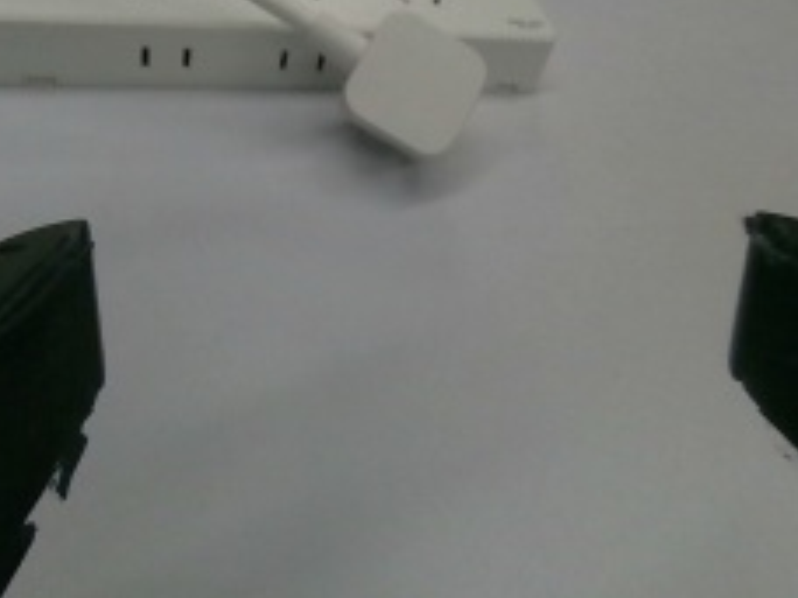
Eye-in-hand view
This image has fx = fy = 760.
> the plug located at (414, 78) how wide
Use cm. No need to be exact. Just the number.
3
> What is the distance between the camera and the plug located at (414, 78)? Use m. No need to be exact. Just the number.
0.22
